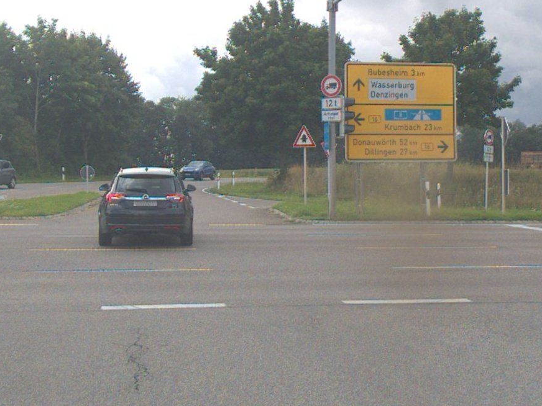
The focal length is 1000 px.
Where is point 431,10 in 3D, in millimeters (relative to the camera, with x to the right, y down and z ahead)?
(7506, -8572, 46646)

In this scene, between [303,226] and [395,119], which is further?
[395,119]

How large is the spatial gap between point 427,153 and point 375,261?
1395 cm

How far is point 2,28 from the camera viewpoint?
80234mm

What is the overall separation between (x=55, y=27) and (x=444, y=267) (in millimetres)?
68048

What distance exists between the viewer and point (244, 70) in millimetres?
58877

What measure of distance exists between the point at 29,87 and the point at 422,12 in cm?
4041

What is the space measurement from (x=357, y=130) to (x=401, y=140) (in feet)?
4.59

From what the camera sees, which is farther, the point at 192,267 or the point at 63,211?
the point at 63,211

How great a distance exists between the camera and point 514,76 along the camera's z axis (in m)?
47.7

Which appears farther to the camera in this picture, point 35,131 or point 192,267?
point 35,131

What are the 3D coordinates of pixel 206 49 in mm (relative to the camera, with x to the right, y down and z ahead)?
(-3961, -8948, 61171)

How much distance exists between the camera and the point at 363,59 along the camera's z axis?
97.4ft

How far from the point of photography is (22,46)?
7909cm

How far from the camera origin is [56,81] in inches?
3111

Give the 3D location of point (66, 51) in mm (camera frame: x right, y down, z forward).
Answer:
(-16009, -11380, 78974)

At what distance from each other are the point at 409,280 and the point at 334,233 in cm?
853

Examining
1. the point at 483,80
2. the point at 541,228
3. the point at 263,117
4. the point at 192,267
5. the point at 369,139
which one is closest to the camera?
the point at 192,267

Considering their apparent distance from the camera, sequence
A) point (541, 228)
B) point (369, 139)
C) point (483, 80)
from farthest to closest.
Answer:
point (483, 80) > point (369, 139) > point (541, 228)

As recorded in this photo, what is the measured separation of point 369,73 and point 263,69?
29521 millimetres

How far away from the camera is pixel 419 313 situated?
10979mm

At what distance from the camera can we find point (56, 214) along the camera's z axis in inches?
1146

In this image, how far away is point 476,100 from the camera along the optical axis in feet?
151
